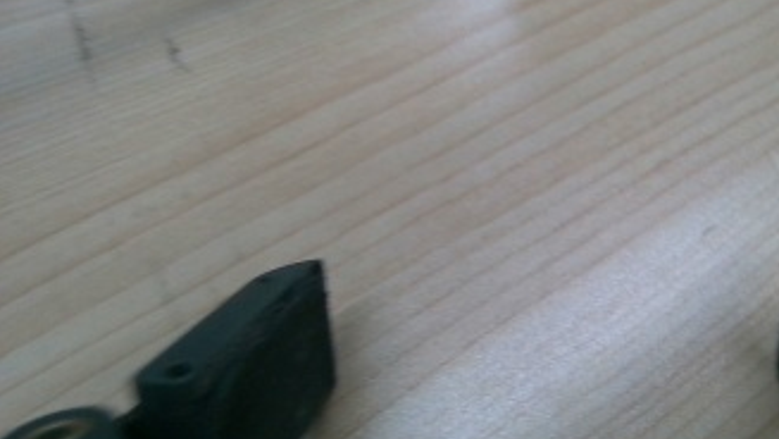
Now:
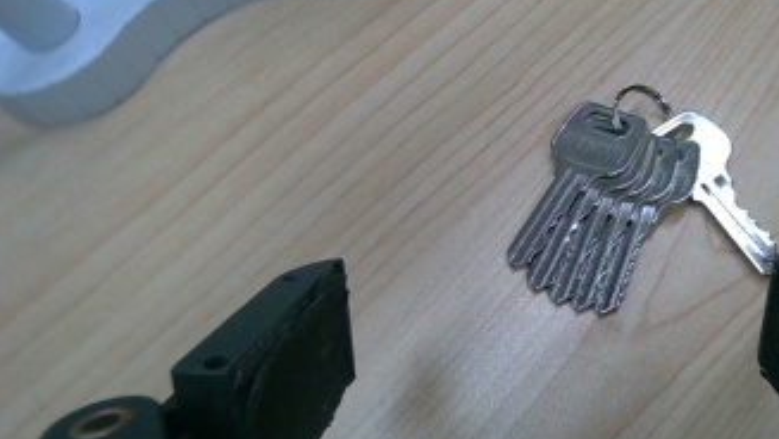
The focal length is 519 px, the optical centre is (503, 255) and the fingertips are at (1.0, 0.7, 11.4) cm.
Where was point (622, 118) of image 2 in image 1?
out of view
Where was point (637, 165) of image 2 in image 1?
out of view
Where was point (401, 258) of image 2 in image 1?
[682, 191]
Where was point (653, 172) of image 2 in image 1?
out of view
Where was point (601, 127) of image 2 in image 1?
out of view
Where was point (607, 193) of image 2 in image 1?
out of view
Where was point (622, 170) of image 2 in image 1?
out of view
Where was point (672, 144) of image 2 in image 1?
out of view
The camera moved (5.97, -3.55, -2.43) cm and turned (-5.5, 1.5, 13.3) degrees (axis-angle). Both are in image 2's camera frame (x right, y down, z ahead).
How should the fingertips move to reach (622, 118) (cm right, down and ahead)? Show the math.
Match in image 1: out of view, so can't triangulate
Estimated depth ≈ 13.9 cm
Right of the camera = (x - centre x) × depth / focal length = (622 - 503) × 13.9 / 519 = 3.2 cm
Down from the camera = (y - centre y) × depth / focal length = (118 - 255) × 13.9 / 519 = -3.7 cm
From the fingertips = (right, down, depth) - fingertips = (3.2, -3.7, 13.9) - (1.0, 0.7, 11.4) = (2.2, -4.4, 2.5) cm
Would the fingertips close on that exact spot? no
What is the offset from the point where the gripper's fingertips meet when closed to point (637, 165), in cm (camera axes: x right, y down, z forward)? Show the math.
Match in image 1: out of view, so can't triangulate
Estimated depth ≈ 13.4 cm
Right of the camera = (x - centre x) × depth / focal length = (637 - 503) × 13.4 / 519 = 3.5 cm
Down from the camera = (y - centre y) × depth / focal length = (165 - 255) × 13.4 / 519 = -2.3 cm
From the fingertips = (right, down, depth) - fingertips = (3.5, -2.3, 13.4) - (1.0, 0.7, 11.4) = (2.5, -3.0, 2.0) cm
Would the fingertips close on that exact spot? no
